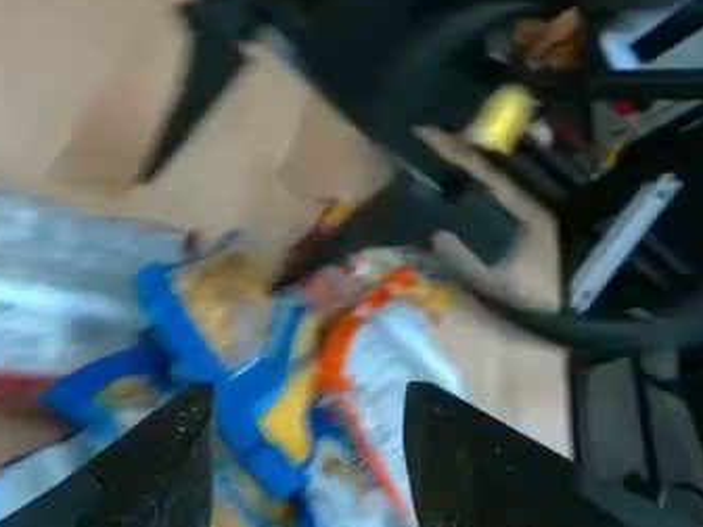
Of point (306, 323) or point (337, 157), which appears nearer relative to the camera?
point (306, 323)

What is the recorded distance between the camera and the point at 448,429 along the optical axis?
89mm

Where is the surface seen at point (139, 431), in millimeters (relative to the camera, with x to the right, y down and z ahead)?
(-27, 21, 82)

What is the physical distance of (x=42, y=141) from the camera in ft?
1.220

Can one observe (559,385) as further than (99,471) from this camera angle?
Yes

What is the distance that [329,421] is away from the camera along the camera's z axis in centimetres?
33.5

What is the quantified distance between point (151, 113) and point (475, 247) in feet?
0.869

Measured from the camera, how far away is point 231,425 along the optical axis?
0.975 feet

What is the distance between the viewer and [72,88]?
404 millimetres

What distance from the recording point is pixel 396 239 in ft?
0.910

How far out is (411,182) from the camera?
10.82 inches

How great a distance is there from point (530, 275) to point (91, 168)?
1.468 ft

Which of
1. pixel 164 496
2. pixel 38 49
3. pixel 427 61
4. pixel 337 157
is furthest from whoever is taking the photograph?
pixel 337 157

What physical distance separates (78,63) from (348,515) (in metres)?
0.318

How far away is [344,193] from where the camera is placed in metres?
0.545

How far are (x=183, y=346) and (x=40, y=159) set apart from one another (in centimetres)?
15.9

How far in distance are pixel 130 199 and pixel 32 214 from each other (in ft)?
0.318

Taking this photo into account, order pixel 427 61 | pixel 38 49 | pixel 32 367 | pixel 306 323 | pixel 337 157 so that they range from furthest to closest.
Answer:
pixel 337 157 > pixel 38 49 > pixel 306 323 > pixel 32 367 > pixel 427 61

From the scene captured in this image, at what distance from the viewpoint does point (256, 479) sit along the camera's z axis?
300 mm

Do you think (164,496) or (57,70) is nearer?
(164,496)

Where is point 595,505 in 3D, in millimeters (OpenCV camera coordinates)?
(23, 24, 69)

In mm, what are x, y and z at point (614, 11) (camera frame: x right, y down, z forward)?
(73, -71, 208)

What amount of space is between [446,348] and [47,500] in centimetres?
49.5
